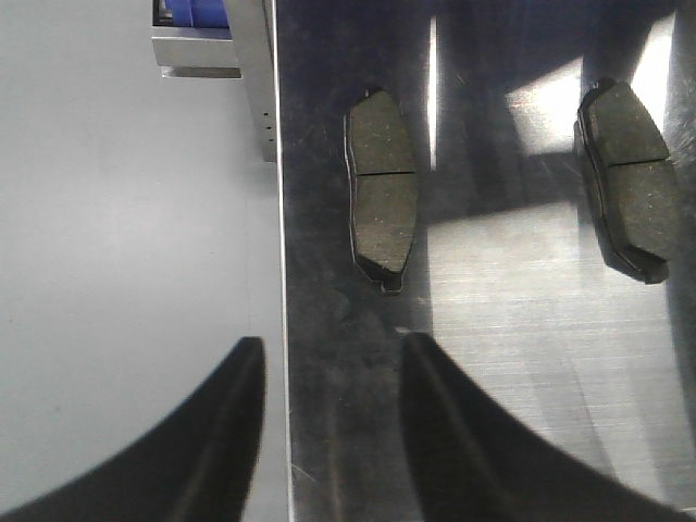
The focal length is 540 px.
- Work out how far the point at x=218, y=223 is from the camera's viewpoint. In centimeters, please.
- 105 cm.
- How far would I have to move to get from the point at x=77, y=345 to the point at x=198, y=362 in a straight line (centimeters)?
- 23 cm.
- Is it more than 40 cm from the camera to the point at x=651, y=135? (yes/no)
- No.
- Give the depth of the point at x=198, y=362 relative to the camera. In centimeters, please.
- 102 cm.
